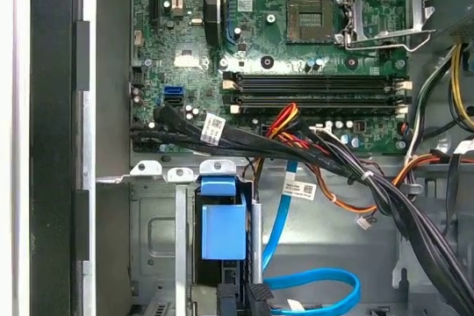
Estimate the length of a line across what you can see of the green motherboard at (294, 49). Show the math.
True size ≈ 24.2 cm
Edges: (131, 45), (405, 53)
Apparent size = sqrt((405 - 131)^2 + (53 - 45)^2) = 274 px
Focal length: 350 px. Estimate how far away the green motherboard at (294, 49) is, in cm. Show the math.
Depth = focal length * true size / apparent size = 350 * 24.2 / 274 = 30.9 cm
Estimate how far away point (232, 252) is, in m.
0.167
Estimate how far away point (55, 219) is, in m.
0.150
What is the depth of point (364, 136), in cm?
30.7
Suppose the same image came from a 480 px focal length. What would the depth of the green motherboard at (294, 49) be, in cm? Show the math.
Depth = focal length * true size / apparent size = 480 * 24.2 / 274 = 42.4 cm
